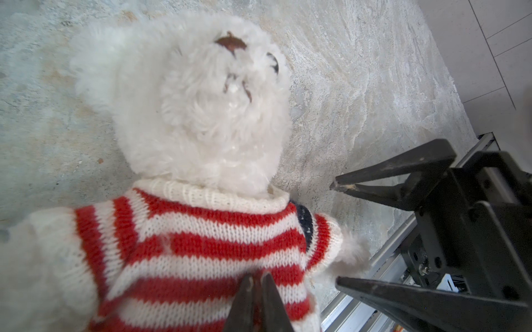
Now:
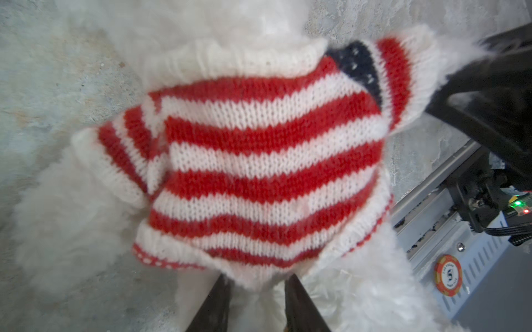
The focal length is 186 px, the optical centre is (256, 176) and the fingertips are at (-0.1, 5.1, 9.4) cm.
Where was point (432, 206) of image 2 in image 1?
[389, 271]
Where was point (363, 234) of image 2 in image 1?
out of view
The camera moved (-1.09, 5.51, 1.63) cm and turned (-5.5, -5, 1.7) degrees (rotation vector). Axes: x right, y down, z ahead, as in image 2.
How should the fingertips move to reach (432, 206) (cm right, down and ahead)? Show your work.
Match in image 1: (389, 271)
Lens distortion: small, but non-square pixels can throw off triangulation
Estimated depth: about 21.6 cm
Right of the camera: about 20.5 cm
Down from the camera: about 3.2 cm
From the fingertips = (right, down, depth) - fingertips = (20.5, 3.2, 21.6) - (-0.1, 5.1, 9.4) = (20.6, -1.9, 12.2) cm
If I closed now, would that point be between the fingertips? no
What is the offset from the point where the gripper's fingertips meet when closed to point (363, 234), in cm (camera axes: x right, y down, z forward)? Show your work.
Match in image 1: out of view, so can't triangulate
Estimated depth: about 7.9 cm
Right of the camera: about 4.6 cm
Down from the camera: about 2.3 cm
From the fingertips = (right, down, depth) - fingertips = (4.6, 2.3, 7.9) - (-0.1, 5.1, 9.4) = (4.7, -2.8, -1.5) cm
If I closed now, would that point be between the fingertips? no
